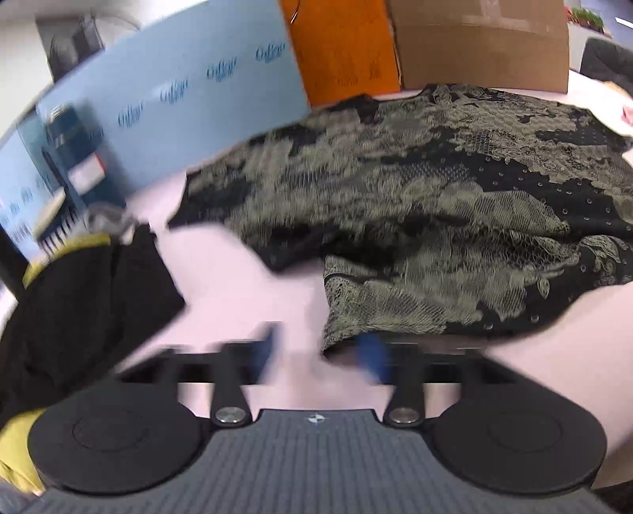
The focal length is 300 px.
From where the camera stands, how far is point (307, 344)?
0.19 meters

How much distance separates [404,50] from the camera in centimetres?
44.8

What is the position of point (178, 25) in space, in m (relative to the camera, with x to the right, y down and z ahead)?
(-0.218, -0.376, 0.318)

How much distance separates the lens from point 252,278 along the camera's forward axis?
0.24 metres

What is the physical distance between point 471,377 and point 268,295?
17.4cm

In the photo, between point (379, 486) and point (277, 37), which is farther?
point (277, 37)

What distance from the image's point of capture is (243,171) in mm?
382

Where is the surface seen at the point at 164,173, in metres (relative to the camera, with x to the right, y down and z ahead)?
(-0.280, -0.165, 0.480)

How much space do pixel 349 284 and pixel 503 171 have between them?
22.2 cm

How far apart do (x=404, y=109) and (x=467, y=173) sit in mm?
215

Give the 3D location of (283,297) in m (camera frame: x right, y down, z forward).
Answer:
(-0.025, 0.026, 0.221)

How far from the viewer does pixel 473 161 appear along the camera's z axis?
27.7 centimetres

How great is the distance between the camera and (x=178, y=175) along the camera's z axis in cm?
48.4

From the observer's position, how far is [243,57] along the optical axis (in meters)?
0.39

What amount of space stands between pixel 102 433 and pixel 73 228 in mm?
484

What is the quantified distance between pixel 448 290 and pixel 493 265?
0.125 ft

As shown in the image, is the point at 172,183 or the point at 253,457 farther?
the point at 172,183

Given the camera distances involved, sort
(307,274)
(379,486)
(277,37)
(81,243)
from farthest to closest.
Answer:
(277,37), (81,243), (307,274), (379,486)

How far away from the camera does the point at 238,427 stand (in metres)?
0.06

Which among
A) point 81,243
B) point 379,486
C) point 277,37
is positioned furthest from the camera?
point 277,37

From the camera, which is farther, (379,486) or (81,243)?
(81,243)

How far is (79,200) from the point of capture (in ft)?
1.28

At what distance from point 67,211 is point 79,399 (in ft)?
1.70
